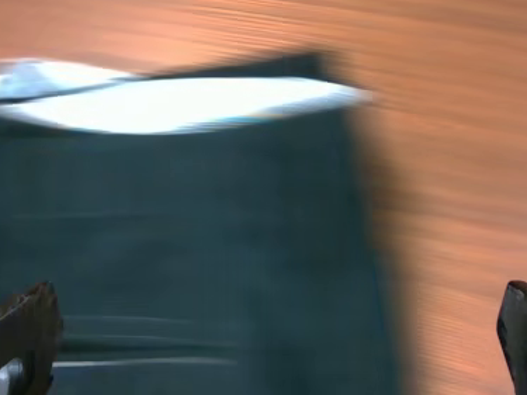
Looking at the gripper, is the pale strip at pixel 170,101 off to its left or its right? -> left
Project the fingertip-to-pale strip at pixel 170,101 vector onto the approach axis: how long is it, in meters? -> 0.229
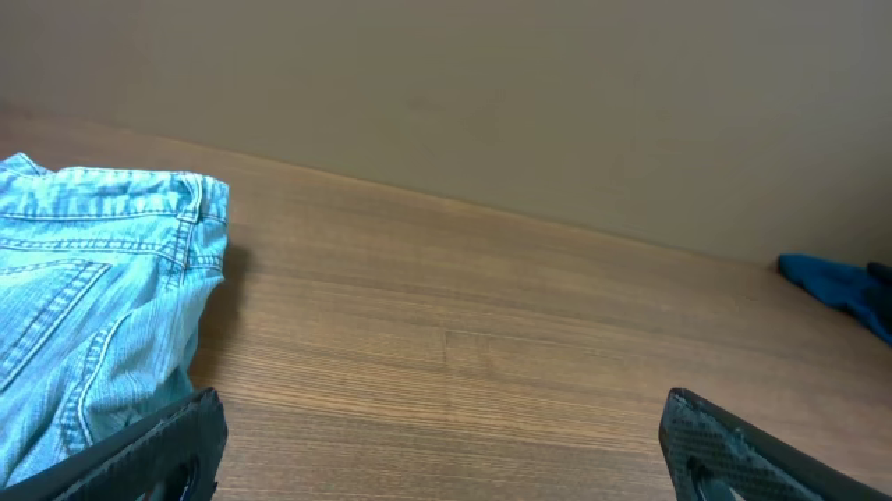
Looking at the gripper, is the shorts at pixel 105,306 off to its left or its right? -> left
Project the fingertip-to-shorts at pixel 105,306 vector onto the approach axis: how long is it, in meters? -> 0.145
